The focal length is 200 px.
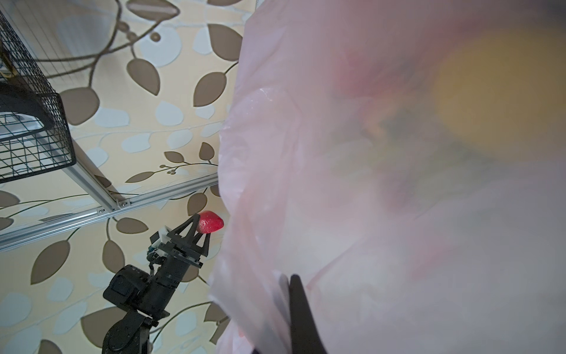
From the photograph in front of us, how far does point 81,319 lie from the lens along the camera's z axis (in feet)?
1.838

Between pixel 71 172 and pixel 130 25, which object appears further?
pixel 71 172

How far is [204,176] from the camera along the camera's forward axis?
0.830m

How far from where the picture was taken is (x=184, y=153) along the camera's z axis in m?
0.655

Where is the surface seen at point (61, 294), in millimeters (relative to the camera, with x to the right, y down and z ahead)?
(-658, 331, 572)

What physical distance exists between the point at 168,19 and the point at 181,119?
235mm

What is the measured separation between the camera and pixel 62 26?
0.300 m

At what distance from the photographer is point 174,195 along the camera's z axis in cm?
78.2

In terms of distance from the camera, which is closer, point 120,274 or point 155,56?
point 155,56

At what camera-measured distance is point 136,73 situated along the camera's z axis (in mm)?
399

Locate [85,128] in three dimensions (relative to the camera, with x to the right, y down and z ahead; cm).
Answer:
(-45.1, -9.1, 43.7)

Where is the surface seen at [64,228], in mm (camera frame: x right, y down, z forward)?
(-722, 168, 634)

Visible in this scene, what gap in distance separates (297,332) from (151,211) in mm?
862

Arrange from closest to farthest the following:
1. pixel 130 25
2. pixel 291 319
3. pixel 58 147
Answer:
pixel 291 319, pixel 58 147, pixel 130 25

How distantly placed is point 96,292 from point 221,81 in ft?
2.285

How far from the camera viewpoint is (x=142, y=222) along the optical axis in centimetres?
71.9

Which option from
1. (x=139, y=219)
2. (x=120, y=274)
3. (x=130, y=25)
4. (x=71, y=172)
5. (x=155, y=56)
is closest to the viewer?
(x=130, y=25)

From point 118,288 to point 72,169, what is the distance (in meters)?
0.287

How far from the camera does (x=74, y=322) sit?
55.4 centimetres

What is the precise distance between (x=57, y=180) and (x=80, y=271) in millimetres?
288

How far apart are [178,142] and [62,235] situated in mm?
478

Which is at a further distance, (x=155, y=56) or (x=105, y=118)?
(x=105, y=118)

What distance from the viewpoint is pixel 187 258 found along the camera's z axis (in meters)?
0.467
